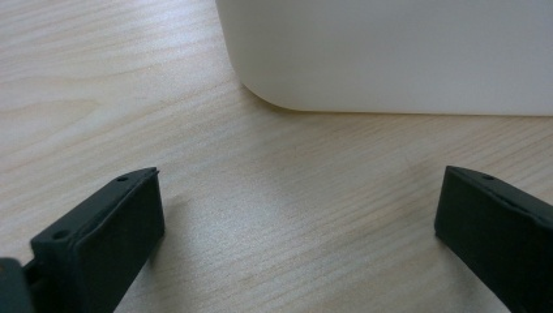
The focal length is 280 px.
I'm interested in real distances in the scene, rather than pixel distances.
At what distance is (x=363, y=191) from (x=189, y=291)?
0.09 meters

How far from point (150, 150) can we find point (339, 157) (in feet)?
0.30

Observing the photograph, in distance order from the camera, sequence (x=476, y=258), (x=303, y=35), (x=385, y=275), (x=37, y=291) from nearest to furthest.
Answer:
(x=37, y=291) → (x=476, y=258) → (x=385, y=275) → (x=303, y=35)

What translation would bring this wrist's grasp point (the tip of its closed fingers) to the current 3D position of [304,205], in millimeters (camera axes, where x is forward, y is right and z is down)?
(15, 3, 15)

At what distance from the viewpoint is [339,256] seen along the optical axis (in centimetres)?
11.9

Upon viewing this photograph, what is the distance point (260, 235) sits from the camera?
0.401 ft

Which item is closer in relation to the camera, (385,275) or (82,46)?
(385,275)

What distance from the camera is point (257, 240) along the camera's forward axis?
0.12 m

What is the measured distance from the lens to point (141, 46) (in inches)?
6.58

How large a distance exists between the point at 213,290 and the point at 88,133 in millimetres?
99

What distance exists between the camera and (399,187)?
0.13 m

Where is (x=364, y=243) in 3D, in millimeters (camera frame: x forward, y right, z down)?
(122, 38, 37)

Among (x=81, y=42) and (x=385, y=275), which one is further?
(x=81, y=42)

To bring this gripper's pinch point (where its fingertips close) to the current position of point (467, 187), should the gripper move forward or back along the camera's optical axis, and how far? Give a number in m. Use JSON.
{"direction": "back", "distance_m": 0.031}

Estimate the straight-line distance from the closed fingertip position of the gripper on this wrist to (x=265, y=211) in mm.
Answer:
26

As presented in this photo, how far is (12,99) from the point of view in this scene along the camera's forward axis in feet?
0.49

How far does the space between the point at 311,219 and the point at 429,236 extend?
0.05m

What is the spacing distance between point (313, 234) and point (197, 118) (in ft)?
0.27

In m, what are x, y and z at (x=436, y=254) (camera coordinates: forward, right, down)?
(0.120, 0.068, 0.042)

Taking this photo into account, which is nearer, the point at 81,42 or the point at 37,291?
the point at 37,291

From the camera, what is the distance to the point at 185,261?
0.12 meters

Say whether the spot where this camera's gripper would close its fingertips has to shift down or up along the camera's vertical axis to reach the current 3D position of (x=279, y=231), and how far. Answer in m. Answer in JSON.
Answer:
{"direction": "down", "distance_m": 0.025}

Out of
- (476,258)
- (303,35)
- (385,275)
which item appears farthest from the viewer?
(303,35)

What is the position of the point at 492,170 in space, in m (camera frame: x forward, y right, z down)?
(0.137, 0.105, 0.007)

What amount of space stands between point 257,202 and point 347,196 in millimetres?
41

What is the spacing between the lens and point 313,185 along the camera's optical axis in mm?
132

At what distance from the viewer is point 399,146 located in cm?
14.2
